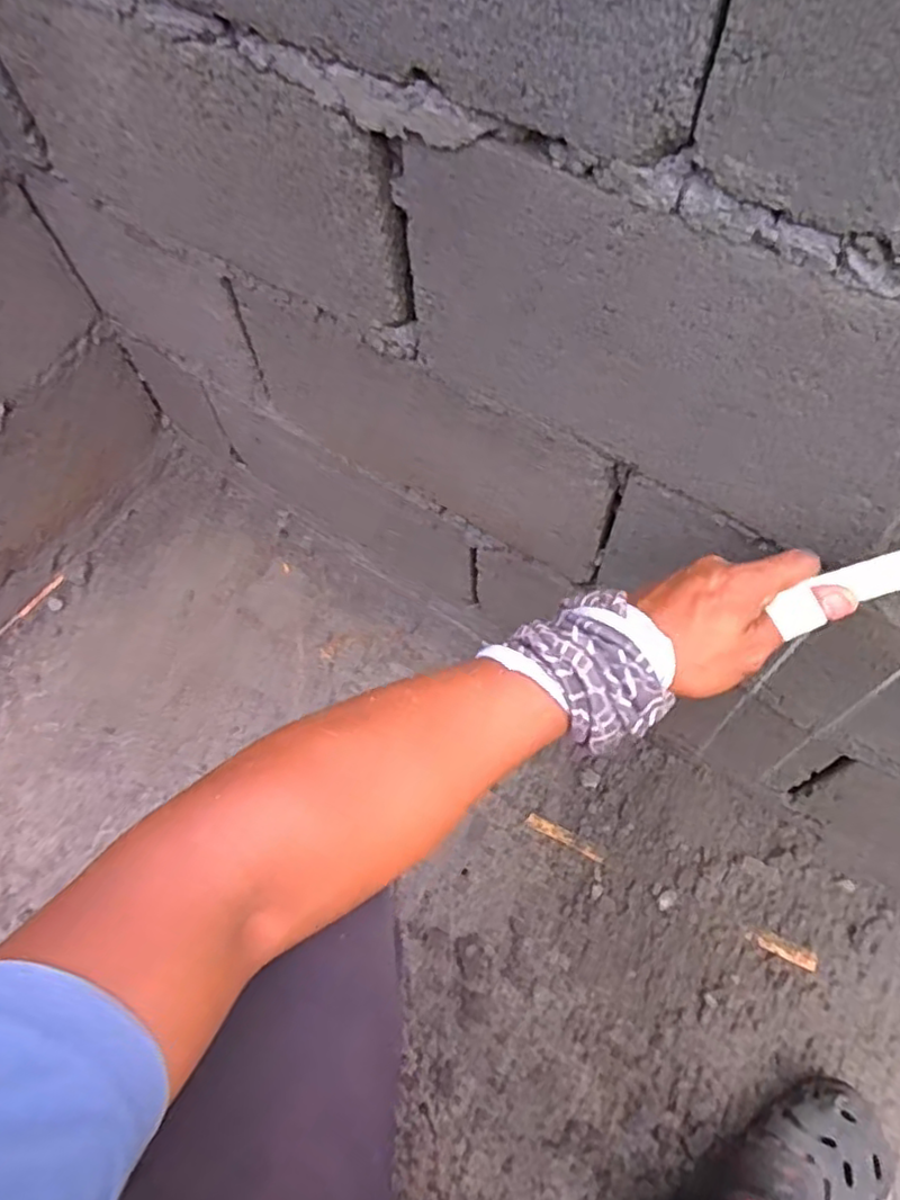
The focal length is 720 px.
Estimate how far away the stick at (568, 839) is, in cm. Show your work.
Edges: (526, 817), (604, 860)
True span ≈ 10.4 cm
Apparent span = √((604 - 526)² + (860 - 817)²) = 89 px
Depth = focal length · true span / apparent span = 720 · 10.4 / 89 = 84.1 cm
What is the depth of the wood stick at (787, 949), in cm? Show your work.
Edges: (748, 933), (818, 966)
True span ≈ 8.4 cm
Apparent span = √((818 - 748)² + (966 - 933)²) = 77 px
Depth = focal length · true span / apparent span = 720 · 8.4 / 77 = 78.5 cm
